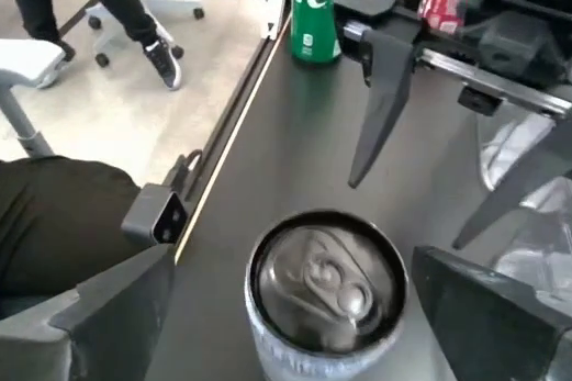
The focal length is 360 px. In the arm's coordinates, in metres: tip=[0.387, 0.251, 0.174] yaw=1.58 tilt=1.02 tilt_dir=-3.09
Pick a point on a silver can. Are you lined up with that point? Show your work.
Silver can: pixel (326, 278)
Going straight down, the gripper lands at: (293, 290)
Offset right in the image ≈ 0.012 m
Offset up in the image ≈ 0.004 m
Image right, in the arm's axes = (cos(yaw), sin(yaw)) = (cos(1.58), sin(1.58)) = (-0.009, 1.000)
Image up, in the arm's axes = (-sin(yaw), cos(yaw)) = (-1.000, -0.009)
Move = offset right × image right + offset up × image up = 0.012 × (-0.009, 1.000) + 0.004 × (-1.000, -0.009) = (-0.004, 0.012) m
Target = tip + move = (0.387, 0.251) + (-0.004, 0.012) = (0.383, 0.263) m
Distance to move = √((-0.004)² + 0.012²) = 0.013 m
Lined up (within 0.02 m)? 0.013 < 0.02, so yes
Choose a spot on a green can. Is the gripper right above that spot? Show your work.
Green can: pixel (314, 37)
Going straight down, the gripper lands at: (293, 290)
Offset right in the image ≈ 0.045 m
Offset up in the image ≈ 0.365 m
Image right, in the arm's axes = (cos(yaw), sin(yaw)) = (cos(1.58), sin(1.58)) = (-0.009, 1.000)
Image up, in the arm's axes = (-sin(yaw), cos(yaw)) = (-1.000, -0.009)
Move = offset right × image right + offset up × image up = 0.045 × (-0.009, 1.000) + 0.365 × (-1.000, -0.009) = (-0.365, 0.042) m
Target = tip + move = (0.387, 0.251) + (-0.365, 0.042) = (0.022, 0.293) m
Distance to move = √((-0.365)² + 0.042²) = 0.367 m
Lined up (within 0.02 m)? 0.367 ≥ 0.02, so no
